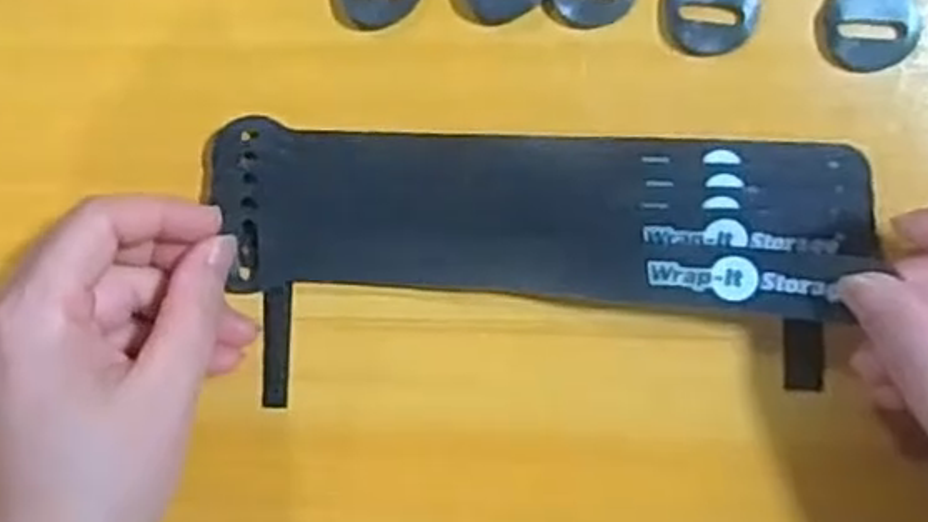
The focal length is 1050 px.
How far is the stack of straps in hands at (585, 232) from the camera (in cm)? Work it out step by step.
Opposite edges: (208, 201), (878, 232)
Real span ≈ 20.9 cm
Span in pixels = √((878 - 208)² + (232 - 201)²) = 671 px
Distance = focal length × real span / span in pixels = 1050 × 20.9 / 671 = 32.7 cm
